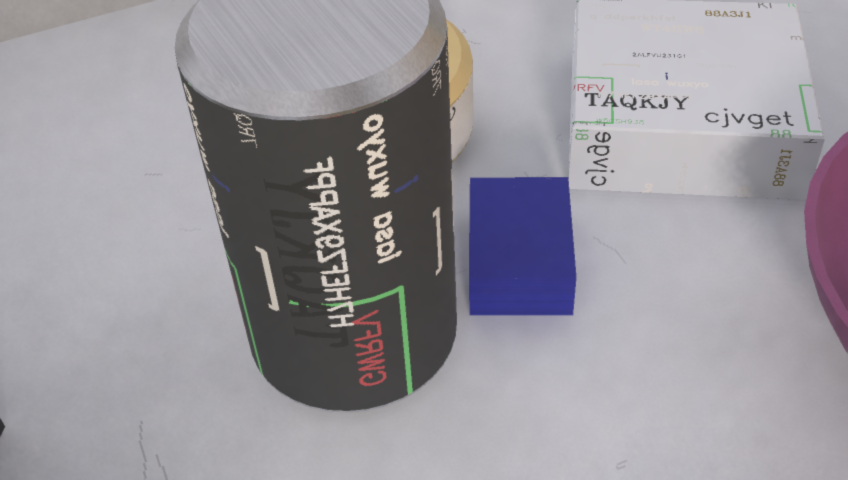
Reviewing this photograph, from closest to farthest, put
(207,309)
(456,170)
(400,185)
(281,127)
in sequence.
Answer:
(281,127)
(400,185)
(207,309)
(456,170)

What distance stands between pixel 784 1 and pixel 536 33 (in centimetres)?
10.9

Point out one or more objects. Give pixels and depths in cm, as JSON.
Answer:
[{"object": "box", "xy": [692, 99], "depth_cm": 37.5}]

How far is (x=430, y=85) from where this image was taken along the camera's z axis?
25.4 centimetres

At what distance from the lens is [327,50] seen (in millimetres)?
249

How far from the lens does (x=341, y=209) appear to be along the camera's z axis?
26.1cm

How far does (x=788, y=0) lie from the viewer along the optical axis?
464 mm

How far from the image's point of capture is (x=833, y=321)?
0.951ft

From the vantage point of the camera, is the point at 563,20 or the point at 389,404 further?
the point at 563,20

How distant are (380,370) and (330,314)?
30mm

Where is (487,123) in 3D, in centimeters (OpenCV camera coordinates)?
(2.4, -4.5, 41.7)

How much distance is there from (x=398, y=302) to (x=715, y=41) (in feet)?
0.587

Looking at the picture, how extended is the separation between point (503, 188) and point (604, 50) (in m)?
0.073

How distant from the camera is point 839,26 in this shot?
450 millimetres

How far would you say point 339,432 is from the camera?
0.322 metres

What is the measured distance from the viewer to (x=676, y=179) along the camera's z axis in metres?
0.379

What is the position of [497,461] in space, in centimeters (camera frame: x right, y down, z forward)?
(2.1, 6.4, 31.3)

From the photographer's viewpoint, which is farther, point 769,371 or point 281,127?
point 769,371
